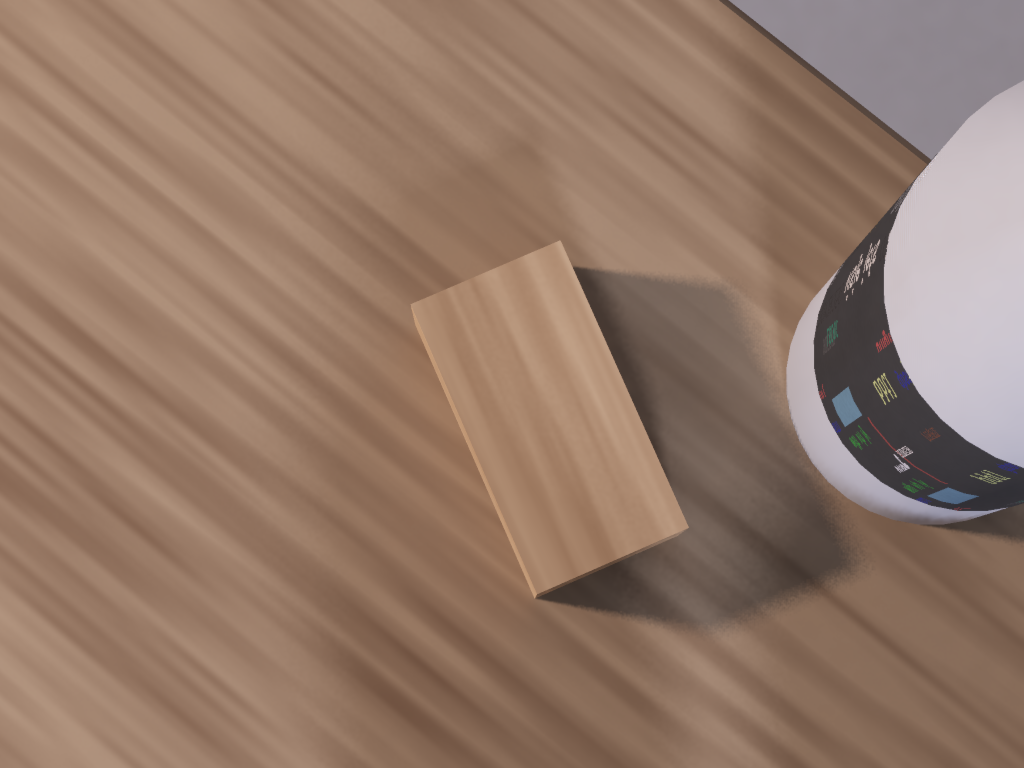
[request] The block at (x=548, y=419) to point (x=250, y=347), how far (centimetres)? A rough figure will do.
[reply] 7 centimetres
[request] Camera distance of the block at (x=548, y=419) (centimetres)? A rough figure will do.
[reply] 43 centimetres
[request] What's the depth of point (x=640, y=371) in this frame (centimetres)? A rough figure will do.
[reply] 45 centimetres
[request] Give the 3D distance separating point (x=373, y=655) and point (x=584, y=319). [centimetres] A rough figure will do.
[reply] 8 centimetres
[request] Is point (x=250, y=347) out past 30 centimetres from the camera? True or false?
[reply] true
